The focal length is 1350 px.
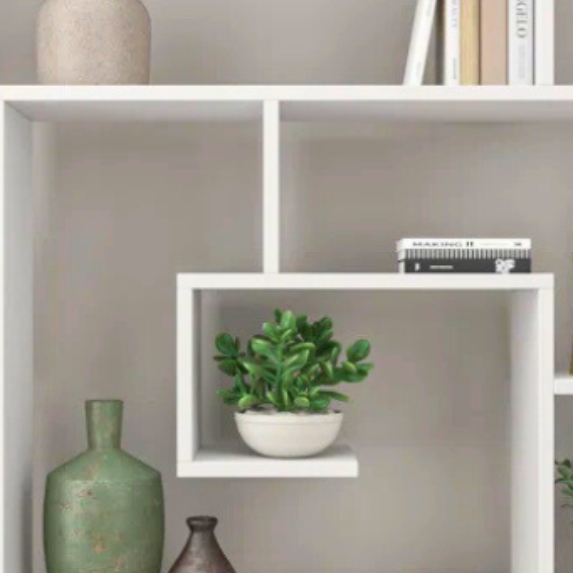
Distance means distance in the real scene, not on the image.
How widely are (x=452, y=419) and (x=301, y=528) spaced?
1.02 ft

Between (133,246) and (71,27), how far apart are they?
418 mm

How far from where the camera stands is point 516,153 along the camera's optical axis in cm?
224

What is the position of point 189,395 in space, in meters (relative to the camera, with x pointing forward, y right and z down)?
(1.91, -0.14, 0.15)

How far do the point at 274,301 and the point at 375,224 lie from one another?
0.21m

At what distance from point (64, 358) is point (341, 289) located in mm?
517

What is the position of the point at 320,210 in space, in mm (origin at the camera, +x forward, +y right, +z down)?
(2242, 56, -125)

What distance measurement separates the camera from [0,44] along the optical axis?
224 centimetres

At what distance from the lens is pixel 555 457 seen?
7.30ft

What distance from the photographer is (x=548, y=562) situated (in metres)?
1.91

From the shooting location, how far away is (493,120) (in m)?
2.18

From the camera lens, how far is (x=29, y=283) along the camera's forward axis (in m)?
2.16

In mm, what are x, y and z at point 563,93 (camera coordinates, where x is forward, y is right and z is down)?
(1912, 392, -273)

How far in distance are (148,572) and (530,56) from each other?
37.3 inches

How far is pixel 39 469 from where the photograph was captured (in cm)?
224

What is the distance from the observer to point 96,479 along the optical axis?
6.59 ft

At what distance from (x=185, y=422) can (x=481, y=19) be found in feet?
2.35

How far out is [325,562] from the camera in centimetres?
223
